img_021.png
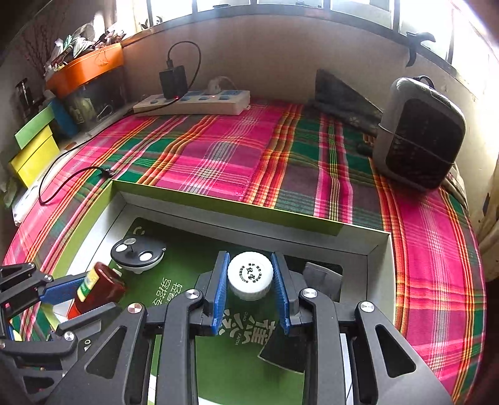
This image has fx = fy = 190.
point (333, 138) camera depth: 0.251 m
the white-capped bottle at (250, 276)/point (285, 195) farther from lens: point (285, 195)
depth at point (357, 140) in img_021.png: 0.253 m
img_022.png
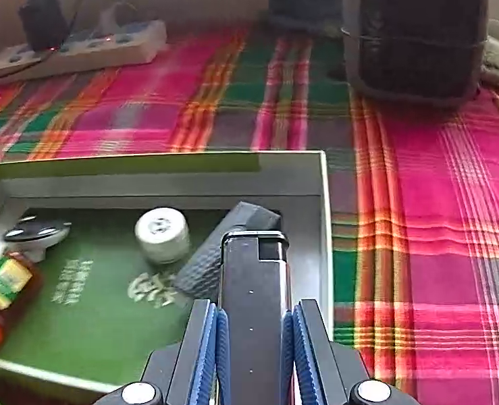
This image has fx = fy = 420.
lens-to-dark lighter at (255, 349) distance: 0.111 m
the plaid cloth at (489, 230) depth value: 0.226 m
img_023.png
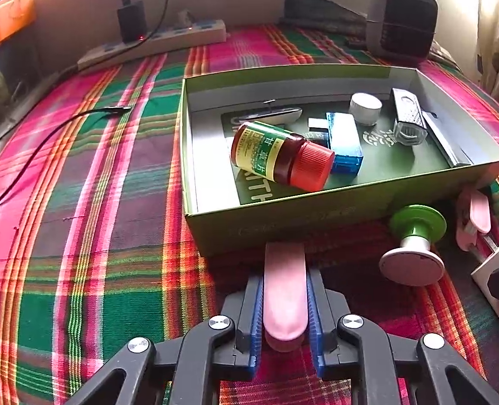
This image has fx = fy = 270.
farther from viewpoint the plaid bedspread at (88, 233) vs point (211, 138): point (211, 138)
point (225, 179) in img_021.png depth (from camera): 0.195 m
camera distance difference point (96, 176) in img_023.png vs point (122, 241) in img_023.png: 0.038 m
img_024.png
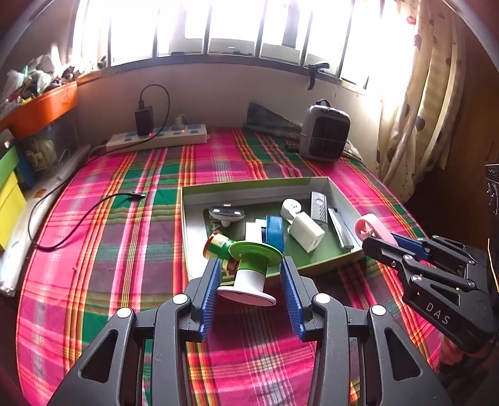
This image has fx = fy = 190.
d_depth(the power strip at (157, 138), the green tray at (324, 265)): 0.191 m
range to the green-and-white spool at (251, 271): 0.103 m
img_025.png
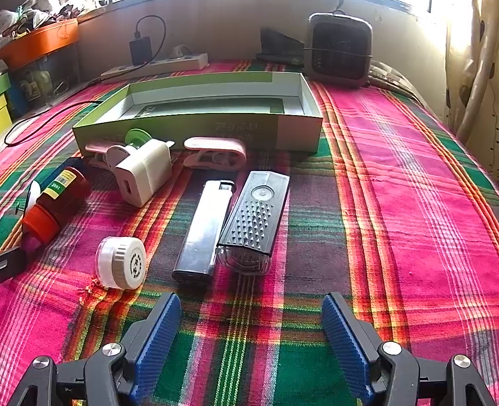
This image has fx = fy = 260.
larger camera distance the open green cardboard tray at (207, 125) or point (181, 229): the open green cardboard tray at (207, 125)
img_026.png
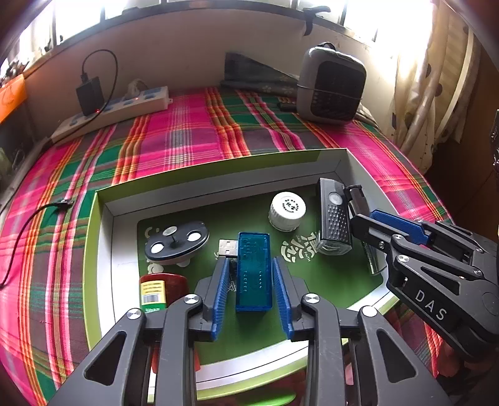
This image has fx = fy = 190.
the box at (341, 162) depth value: 0.186 m
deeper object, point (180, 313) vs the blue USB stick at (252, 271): the blue USB stick at (252, 271)
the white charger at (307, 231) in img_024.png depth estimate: 0.221 m
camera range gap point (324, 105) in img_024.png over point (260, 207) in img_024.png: 0.105 m
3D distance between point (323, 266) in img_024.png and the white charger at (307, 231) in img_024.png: 0.048 m
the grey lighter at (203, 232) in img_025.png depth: 0.144 m
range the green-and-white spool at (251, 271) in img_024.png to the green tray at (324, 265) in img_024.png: 0.122 m
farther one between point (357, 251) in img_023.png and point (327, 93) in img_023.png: point (327, 93) in img_023.png
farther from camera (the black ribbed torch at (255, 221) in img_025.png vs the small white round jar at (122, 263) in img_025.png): the black ribbed torch
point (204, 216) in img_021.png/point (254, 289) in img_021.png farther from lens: point (204, 216) in img_021.png
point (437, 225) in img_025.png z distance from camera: 0.157 m
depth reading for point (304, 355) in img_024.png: 0.143 m
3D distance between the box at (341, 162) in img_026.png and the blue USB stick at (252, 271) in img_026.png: 0.151 m
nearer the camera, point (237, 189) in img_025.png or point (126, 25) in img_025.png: point (237, 189) in img_025.png
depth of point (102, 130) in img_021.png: 0.336 m
